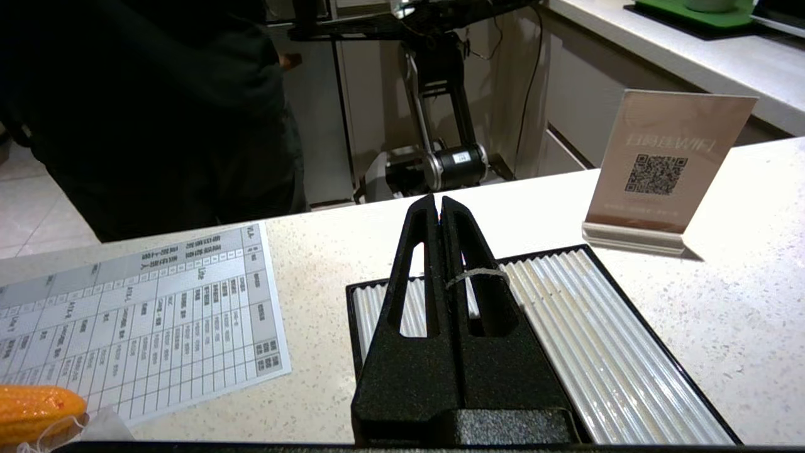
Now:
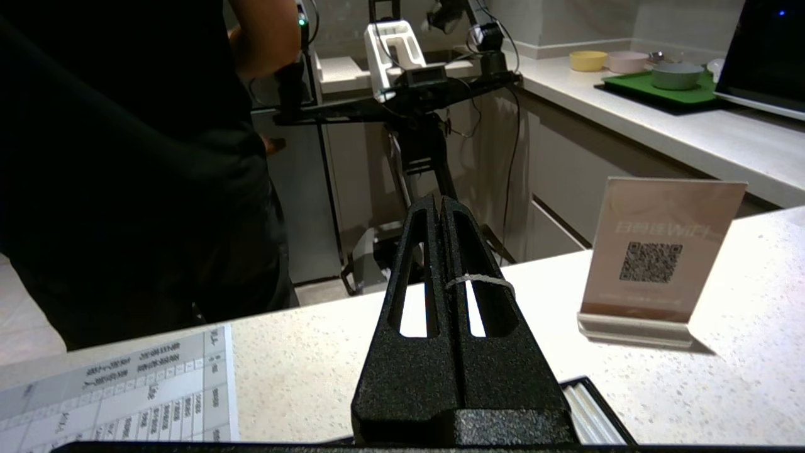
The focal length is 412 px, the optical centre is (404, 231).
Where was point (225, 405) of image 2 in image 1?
[266, 286]
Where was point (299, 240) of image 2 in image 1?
[312, 162]
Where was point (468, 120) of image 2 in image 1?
[488, 41]
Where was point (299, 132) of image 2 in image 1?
[314, 48]
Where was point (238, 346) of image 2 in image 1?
[272, 240]
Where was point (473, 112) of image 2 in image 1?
[494, 33]
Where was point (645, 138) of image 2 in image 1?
[669, 63]
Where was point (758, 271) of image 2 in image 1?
[758, 192]
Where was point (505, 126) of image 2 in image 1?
[526, 49]
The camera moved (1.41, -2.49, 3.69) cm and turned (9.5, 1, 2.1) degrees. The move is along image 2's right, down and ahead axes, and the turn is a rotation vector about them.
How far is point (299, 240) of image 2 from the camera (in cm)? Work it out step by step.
In image 1: (312, 162)
Lens distortion: small
With the camera's turn undone = (312, 162) rotated by (-9.5, -1, -2.1) degrees = (304, 234)
Parallax in y = 234 − 240 = -6 px, too small to triangulate
Depth ≈ 178.5 cm
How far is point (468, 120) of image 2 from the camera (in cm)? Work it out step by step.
In image 1: (488, 41)
Lens distortion: small
With the camera's turn undone = (488, 41) rotated by (-9.5, -1, -2.1) degrees = (470, 116)
Parallax in y = 116 − 120 = -4 px, too small to triangulate
Depth ≈ 163.0 cm
